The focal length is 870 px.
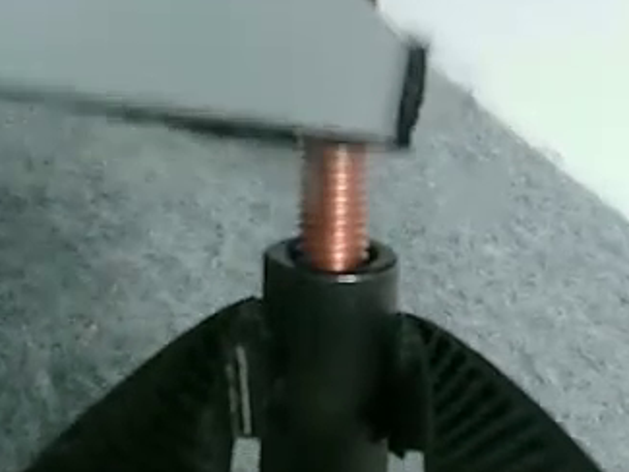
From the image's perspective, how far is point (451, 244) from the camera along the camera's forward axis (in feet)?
1.262

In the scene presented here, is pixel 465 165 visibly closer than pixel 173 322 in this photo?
No

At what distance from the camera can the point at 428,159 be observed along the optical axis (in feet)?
1.416

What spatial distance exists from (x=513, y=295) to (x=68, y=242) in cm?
18.6

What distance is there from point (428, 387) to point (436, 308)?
239mm

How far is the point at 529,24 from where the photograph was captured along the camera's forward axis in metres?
0.472

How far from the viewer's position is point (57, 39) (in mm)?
62

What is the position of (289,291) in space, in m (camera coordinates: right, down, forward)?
(-0.003, 0.007, 0.119)

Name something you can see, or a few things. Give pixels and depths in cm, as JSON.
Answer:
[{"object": "black sleeve", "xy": [324, 374], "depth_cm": 11.9}]

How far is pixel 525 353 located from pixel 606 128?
17.2 cm

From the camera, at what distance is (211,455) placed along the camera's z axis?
3.91 inches

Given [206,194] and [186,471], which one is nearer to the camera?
[186,471]

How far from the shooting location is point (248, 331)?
0.120 metres

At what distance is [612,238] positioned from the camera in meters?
0.446

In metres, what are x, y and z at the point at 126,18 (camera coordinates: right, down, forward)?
(-0.015, -0.017, 0.068)

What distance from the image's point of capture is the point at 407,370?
120 mm

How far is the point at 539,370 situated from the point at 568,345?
2.8cm

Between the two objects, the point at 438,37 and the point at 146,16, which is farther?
the point at 438,37
